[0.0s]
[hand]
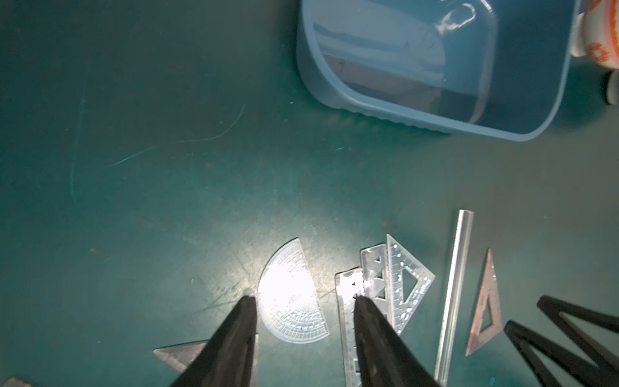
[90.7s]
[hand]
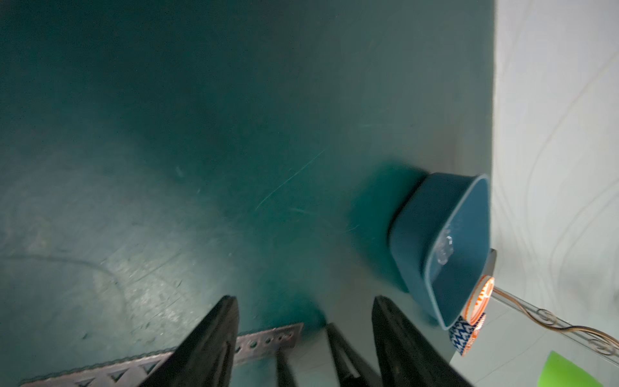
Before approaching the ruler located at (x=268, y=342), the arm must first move 1.6 inches left and 5.9 inches down.
